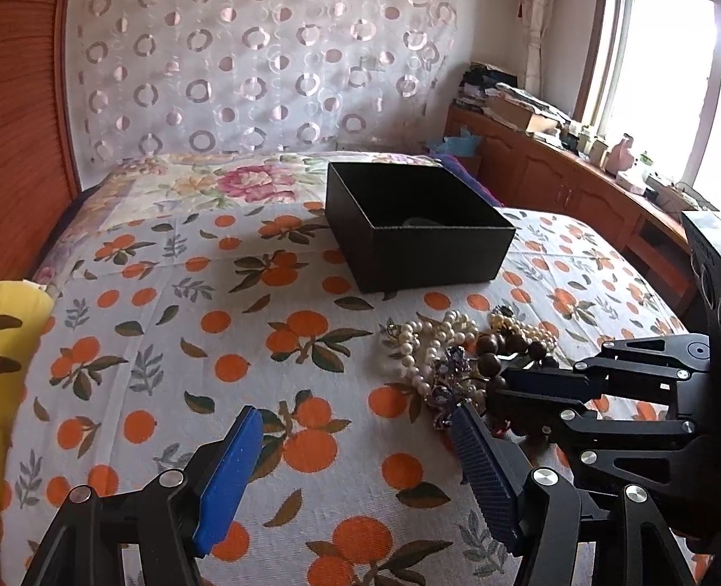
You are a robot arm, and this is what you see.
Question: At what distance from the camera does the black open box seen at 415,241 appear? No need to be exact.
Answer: 0.23 m

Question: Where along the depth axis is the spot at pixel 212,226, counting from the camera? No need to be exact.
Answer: 0.30 m

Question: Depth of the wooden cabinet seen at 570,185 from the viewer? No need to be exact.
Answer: 1.30 m

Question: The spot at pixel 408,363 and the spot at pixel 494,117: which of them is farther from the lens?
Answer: The spot at pixel 494,117

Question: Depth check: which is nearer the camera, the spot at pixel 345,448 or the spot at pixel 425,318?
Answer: The spot at pixel 345,448

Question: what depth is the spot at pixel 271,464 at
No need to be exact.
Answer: 0.15 m

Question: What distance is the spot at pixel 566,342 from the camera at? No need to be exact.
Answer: 0.24 m

